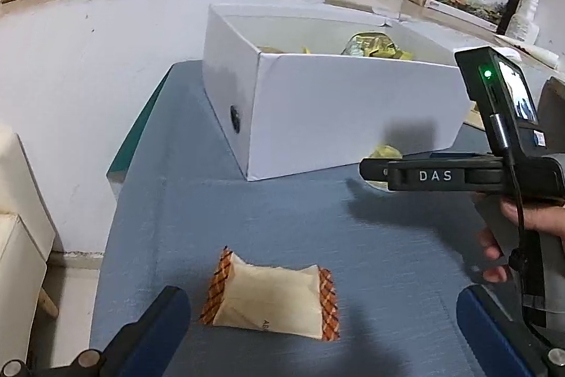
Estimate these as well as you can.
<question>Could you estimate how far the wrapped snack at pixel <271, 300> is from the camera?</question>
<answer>19.0 cm</answer>
